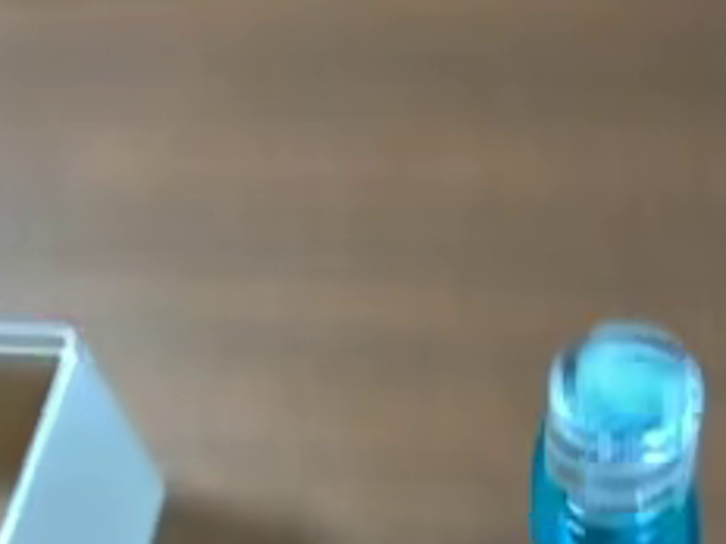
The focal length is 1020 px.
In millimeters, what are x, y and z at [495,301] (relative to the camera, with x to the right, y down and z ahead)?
(58, 13, 438)

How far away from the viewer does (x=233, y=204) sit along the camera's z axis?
50.0 centimetres

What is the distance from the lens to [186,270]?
1.568 feet

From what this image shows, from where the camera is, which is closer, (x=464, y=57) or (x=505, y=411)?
(x=505, y=411)

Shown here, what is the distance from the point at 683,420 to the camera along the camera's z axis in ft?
0.653

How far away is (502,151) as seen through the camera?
49.4 cm

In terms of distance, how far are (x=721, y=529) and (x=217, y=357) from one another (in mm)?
217

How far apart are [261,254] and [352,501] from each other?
0.451ft

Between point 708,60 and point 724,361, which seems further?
point 708,60

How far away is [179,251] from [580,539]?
0.309 meters

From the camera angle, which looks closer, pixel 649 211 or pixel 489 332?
pixel 489 332

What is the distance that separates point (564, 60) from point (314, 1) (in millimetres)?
154

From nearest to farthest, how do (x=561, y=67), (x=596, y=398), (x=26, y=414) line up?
(x=596, y=398)
(x=26, y=414)
(x=561, y=67)

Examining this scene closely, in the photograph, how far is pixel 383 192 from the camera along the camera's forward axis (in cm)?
48.9

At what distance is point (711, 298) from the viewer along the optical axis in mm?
422

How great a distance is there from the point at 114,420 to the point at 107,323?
11.7cm

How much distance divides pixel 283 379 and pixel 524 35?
0.782ft

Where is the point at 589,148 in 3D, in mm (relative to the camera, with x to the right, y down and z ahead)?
(109, -58, 487)

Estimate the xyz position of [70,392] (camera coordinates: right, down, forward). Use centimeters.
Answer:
(-9.2, 3.8, 32.0)

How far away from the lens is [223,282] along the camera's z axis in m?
0.468

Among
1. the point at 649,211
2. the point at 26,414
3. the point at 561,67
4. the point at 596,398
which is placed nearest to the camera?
the point at 596,398

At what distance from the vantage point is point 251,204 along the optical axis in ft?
1.634

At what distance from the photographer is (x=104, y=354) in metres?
0.452
